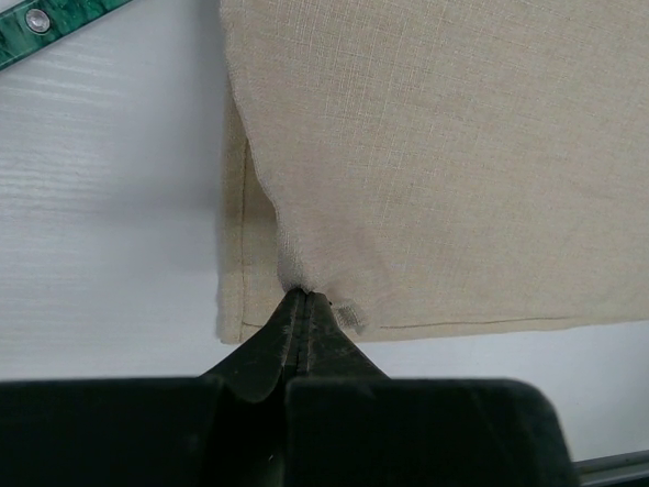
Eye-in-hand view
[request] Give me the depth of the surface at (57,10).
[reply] About 0.133 meters from the camera.
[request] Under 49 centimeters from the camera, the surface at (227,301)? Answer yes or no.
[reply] yes
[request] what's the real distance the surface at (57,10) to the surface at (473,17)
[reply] Around 0.152 meters, point to point.
